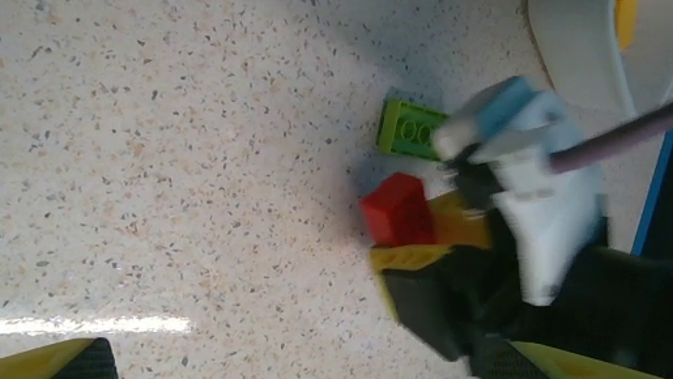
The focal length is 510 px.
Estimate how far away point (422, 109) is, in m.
0.307
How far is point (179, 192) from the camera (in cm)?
23.3
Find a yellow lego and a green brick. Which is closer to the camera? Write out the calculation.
Yellow lego: at (626, 4), depth ≈ 40.6 cm
Green brick: at (408, 124), depth ≈ 30.7 cm
Compare the depths: 30.7 < 40.6
Closer: green brick
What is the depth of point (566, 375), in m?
0.074
